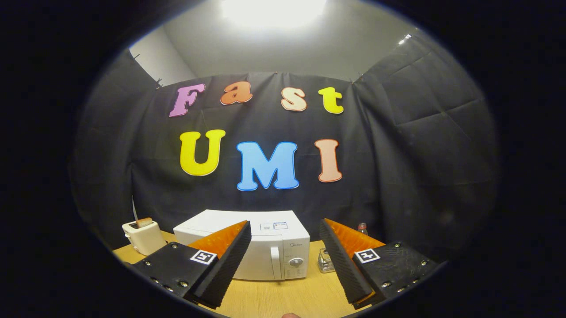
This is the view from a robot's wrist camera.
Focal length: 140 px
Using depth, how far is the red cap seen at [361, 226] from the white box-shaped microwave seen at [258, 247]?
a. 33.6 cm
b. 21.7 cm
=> a.
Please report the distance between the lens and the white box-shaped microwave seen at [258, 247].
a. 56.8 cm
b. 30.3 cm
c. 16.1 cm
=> b.
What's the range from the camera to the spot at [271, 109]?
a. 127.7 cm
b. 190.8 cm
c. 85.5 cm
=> c.
